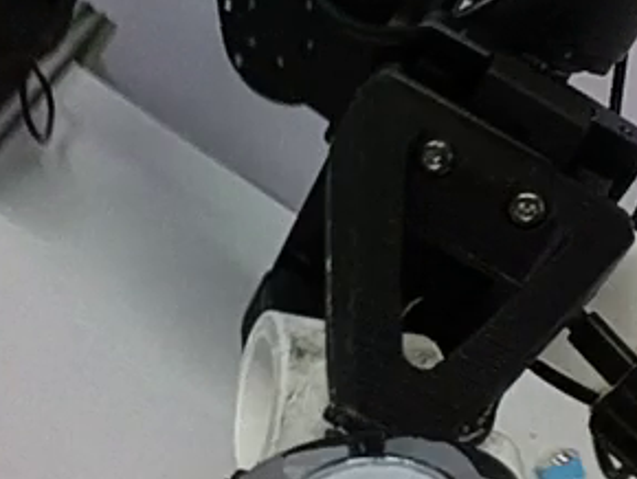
Operator: How far is it from the surface at (222, 453) over to the surface at (501, 370) in cm? Roughly is fine.
Robot: 37 cm
Operator: How far is it from the surface at (345, 429) over to the surface at (475, 172) in cm? Roughly is fine.
Robot: 6 cm
Operator: How far is it from the surface at (110, 282) over to the surface at (225, 335) in cm? Roughly is fine.
Robot: 9 cm
Operator: For this image, determine the depth of the surface at (345, 429). (in cm) Roughly is fine.
Robot: 11 cm
Operator: Depth estimate for the surface at (110, 282), please. (in cm) Roughly is fine.
Robot: 49 cm
Operator: I need to know which of the surface at (501, 370) and the surface at (42, 370) is farther from the camera.
Robot: the surface at (42, 370)
Operator: How far away from the viewer does the surface at (225, 335) sit in cm? Roughly is fine.
Robot: 52 cm
